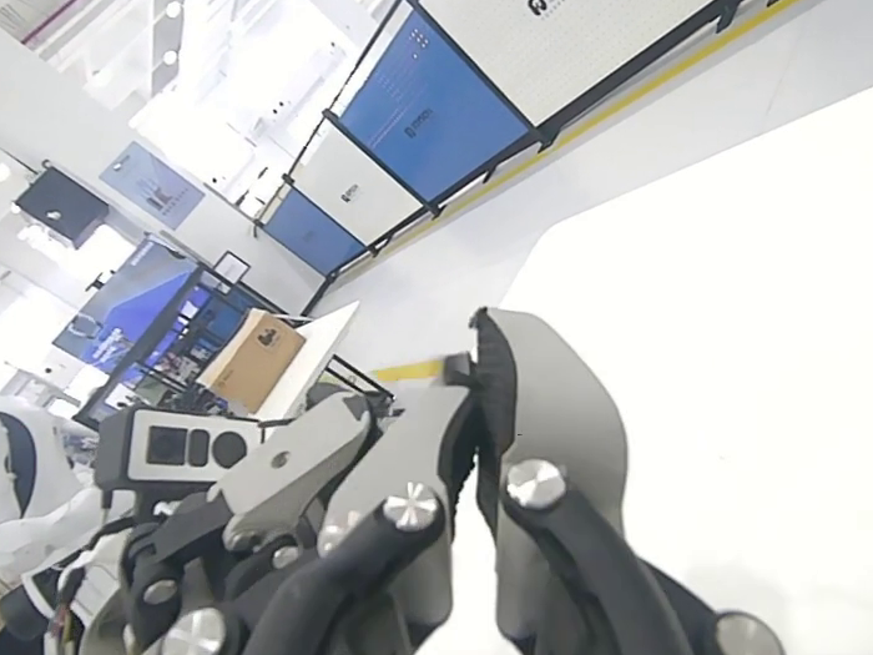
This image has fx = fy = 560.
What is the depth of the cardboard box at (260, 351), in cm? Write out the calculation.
Actual span ≈ 30.0 cm
Edge pixels: (224, 398), (284, 321)
Apparent span = √((284 - 224)² + (398 - 321)²) = 98 px
Depth = focal length × actual span / apparent span = 560 × 30.0 / 98 = 171.4 cm
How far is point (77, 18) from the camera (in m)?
4.185
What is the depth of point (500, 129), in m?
3.173
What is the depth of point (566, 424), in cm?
9.9
